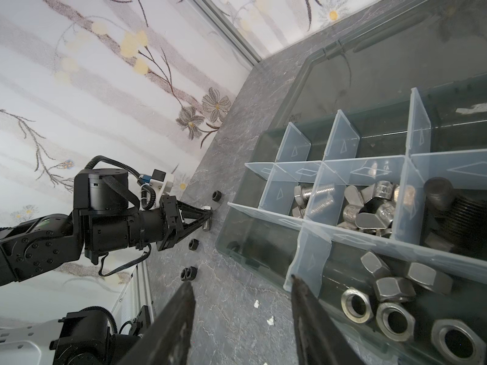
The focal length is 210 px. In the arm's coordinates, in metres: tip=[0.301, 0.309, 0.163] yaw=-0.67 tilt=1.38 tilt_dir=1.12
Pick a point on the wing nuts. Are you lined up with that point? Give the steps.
Wing nuts: at (373, 221)
Where the gripper would land, going straight down: (349, 330)
Gap right in the picture ≈ 0.041 m
Gap up in the picture ≈ 0.074 m
Picture right, in the arm's axes = (cos(yaw), sin(yaw)) = (cos(-0.67), sin(-0.67)) = (0.784, -0.621)
Picture up, in the arm's axes = (-sin(yaw), cos(yaw)) = (0.621, 0.784)
Move = gap right · picture right + gap up · picture up = 0.041 · (0.784, -0.621) + 0.074 · (0.621, 0.784) = (0.078, 0.033) m
Target = tip + move = (0.301, 0.309) + (0.078, 0.033) = (0.379, 0.342) m
Distance to move = √(0.078² + 0.033²) = 0.085 m
Lined up (within 0.02 m)? 0.085 ≥ 0.02, so no
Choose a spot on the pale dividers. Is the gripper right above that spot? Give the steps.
Pale dividers: at (349, 139)
Where the gripper would land, going straight down: (349, 330)
Gap right in the picture ≈ 0.061 m
Gap up in the picture ≈ 0.167 m
Picture right, in the arm's axes = (cos(yaw), sin(yaw)) = (cos(-0.67), sin(-0.67)) = (0.784, -0.621)
Picture up, in the arm's axes = (-sin(yaw), cos(yaw)) = (0.621, 0.784)
Move = gap right · picture right + gap up · picture up = 0.061 · (0.784, -0.621) + 0.167 · (0.621, 0.784) = (0.152, 0.093) m
Target = tip + move = (0.301, 0.309) + (0.152, 0.093) = (0.453, 0.402) m
Distance to move = √(0.152² + 0.093²) = 0.178 m
Lined up (within 0.02 m)? 0.178 ≥ 0.02, so no
